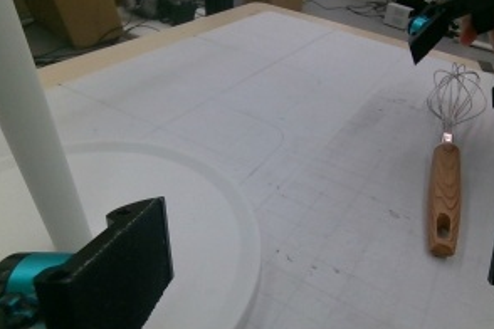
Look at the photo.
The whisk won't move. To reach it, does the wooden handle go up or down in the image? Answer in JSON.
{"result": "up"}

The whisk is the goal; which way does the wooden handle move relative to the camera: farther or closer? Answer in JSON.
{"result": "farther"}

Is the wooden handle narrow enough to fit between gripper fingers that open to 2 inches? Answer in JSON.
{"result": true}

